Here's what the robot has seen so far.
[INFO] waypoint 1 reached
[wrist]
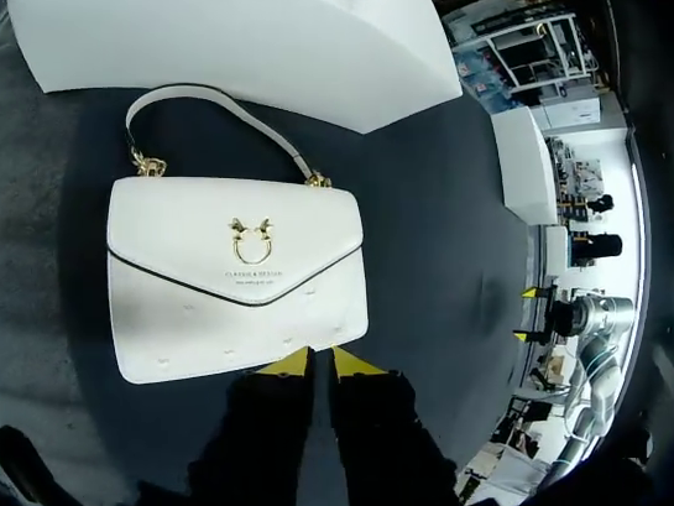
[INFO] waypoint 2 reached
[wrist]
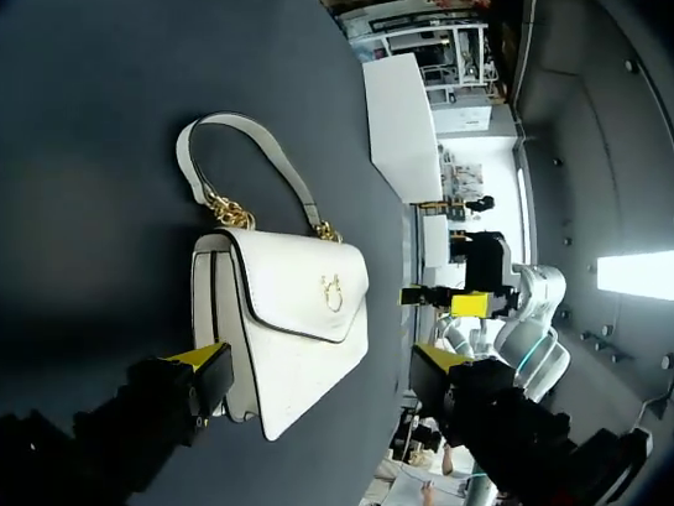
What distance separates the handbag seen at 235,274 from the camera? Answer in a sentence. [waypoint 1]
It's about 156 millimetres away.

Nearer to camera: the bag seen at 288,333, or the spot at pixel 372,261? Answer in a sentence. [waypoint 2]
The nearer one is the bag seen at 288,333.

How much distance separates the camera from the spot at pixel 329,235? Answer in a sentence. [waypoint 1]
It's about 202 millimetres away.

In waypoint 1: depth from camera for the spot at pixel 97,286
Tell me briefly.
144 millimetres, roughly.

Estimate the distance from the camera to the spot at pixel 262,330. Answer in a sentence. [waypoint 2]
Its depth is about 148 millimetres.

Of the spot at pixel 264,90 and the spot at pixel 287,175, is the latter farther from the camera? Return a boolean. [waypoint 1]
true

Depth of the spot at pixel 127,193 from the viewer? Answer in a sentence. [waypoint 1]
That's 120 millimetres.

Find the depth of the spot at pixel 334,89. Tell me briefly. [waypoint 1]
Approximately 205 millimetres.

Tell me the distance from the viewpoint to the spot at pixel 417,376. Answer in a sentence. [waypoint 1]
It's about 386 millimetres away.

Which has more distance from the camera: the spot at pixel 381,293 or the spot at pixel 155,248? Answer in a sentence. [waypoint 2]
The spot at pixel 381,293 lies farther out.

